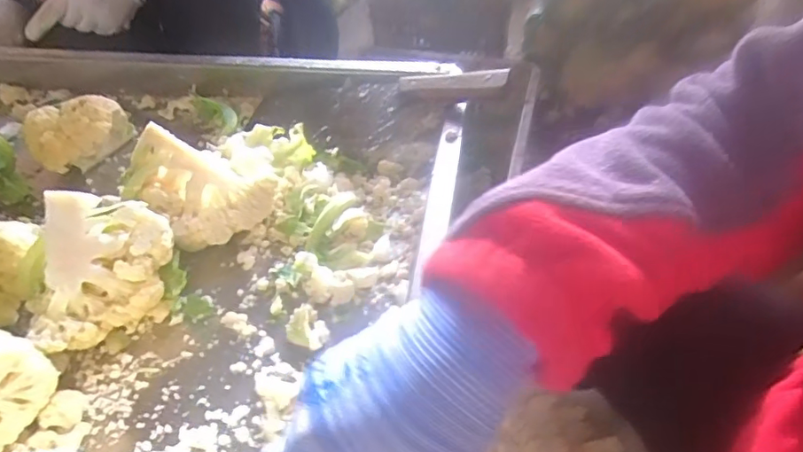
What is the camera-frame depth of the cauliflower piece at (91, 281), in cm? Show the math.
Edge pixels: (82, 192), (82, 349)
True size across the view ≈ 11.9 cm
Size in pixels = 349 - 192 = 157 px
Focal length ≈ 520 px
Depth = focal length · true size / size in pixels = 520 · 11.9 / 157 = 39.4 cm
